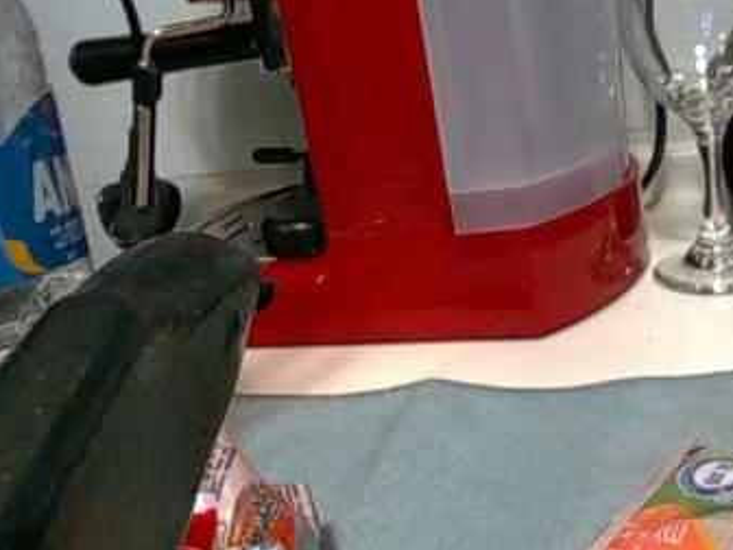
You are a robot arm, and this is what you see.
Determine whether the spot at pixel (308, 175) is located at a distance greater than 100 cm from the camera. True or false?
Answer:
False.
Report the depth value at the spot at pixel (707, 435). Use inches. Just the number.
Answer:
11.3
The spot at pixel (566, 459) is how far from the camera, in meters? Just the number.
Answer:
0.292
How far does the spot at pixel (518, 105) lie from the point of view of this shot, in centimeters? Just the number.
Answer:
37.7
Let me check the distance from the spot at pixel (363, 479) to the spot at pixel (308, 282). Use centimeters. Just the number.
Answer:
14.6
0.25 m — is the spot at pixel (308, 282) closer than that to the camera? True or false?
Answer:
False.
